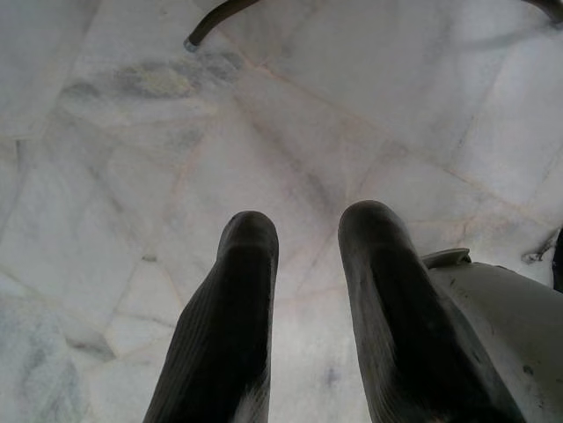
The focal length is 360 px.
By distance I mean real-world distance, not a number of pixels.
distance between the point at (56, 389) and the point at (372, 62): 93.9 cm
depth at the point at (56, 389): 78.4 cm
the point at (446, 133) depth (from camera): 62.8 cm
